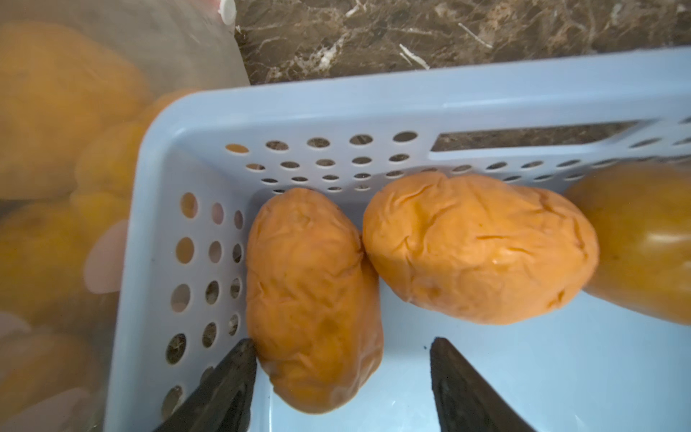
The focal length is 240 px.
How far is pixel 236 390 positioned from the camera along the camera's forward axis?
0.079m

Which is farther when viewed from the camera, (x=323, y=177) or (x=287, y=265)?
(x=323, y=177)

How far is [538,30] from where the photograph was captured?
15.7 centimetres

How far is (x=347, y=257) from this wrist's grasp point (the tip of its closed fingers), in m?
0.035

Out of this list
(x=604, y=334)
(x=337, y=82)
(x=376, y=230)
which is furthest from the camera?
(x=604, y=334)

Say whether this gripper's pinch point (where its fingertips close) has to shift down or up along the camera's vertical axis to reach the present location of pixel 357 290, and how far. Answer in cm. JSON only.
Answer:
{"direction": "up", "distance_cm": 2.3}

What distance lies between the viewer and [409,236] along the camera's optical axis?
0.284 ft

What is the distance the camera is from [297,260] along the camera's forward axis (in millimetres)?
92

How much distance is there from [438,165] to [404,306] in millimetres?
74

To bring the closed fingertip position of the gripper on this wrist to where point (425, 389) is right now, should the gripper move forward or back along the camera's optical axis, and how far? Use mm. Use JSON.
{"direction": "forward", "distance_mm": 30}

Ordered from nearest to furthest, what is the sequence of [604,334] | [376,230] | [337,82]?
[337,82]
[376,230]
[604,334]

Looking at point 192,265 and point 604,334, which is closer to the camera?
point 192,265

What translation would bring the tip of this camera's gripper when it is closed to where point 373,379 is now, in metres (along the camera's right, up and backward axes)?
(0.016, -0.031, -0.034)

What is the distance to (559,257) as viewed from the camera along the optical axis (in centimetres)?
8.0

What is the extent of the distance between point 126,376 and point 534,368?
16.8 centimetres

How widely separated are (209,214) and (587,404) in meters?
0.193

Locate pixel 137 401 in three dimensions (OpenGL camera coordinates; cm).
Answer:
(-5.5, -4.7, -6.5)

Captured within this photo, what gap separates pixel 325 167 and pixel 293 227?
2.8 centimetres

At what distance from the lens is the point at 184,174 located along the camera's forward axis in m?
0.081

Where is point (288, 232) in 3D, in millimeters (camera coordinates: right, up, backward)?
(-22, -7, -97)

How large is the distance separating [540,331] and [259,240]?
0.480 feet

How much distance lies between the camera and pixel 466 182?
88 millimetres

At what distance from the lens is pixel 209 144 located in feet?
0.266

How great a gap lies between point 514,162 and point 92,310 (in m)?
0.162

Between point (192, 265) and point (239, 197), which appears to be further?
point (239, 197)

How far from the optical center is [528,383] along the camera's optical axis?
12.1 cm

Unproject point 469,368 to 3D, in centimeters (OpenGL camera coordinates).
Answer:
(4.0, -4.5, -7.6)
